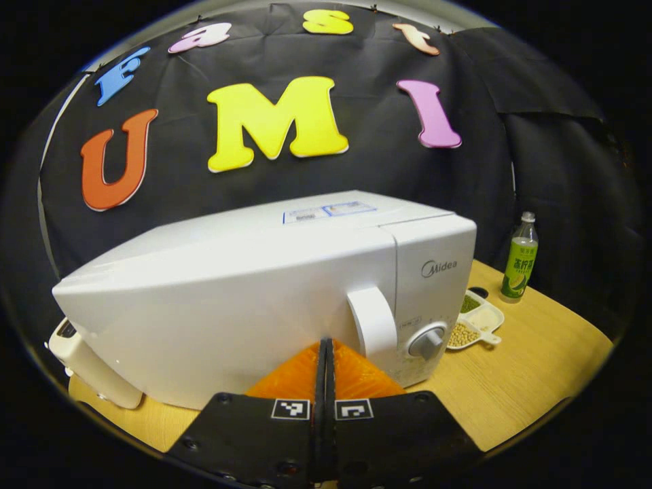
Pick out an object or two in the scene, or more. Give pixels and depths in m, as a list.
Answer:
- microwave door (223,319): 0.108 m

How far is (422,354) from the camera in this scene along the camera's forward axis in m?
0.149

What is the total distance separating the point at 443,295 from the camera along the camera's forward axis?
136 mm

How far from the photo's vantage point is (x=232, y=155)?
418 millimetres

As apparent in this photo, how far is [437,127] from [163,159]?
0.739 m

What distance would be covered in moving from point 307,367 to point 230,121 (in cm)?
54.3

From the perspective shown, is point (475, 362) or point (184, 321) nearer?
point (184, 321)

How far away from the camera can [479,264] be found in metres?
0.473

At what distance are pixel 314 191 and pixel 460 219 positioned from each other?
0.392m

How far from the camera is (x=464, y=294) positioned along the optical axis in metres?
0.143

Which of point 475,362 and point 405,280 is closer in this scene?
point 405,280

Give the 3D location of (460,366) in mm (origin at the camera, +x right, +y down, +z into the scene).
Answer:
(188, 193, 213)

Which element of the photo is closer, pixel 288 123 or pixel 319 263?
pixel 319 263

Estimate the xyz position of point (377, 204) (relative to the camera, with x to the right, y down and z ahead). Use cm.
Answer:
(5.0, -4.5, 20.2)

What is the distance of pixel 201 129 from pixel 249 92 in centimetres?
15.6

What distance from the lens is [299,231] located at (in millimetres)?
139

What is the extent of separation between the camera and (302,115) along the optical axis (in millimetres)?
432

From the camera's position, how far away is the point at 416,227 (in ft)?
0.408
